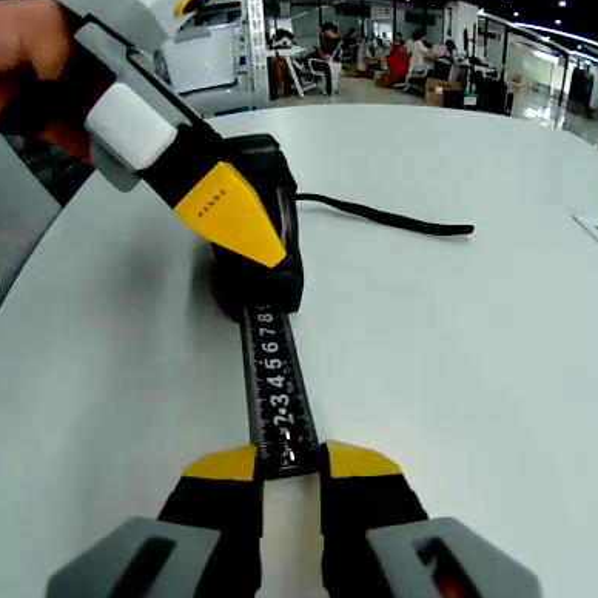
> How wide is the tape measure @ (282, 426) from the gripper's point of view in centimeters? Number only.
2.3
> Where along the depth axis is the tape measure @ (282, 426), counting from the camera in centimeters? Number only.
11.4
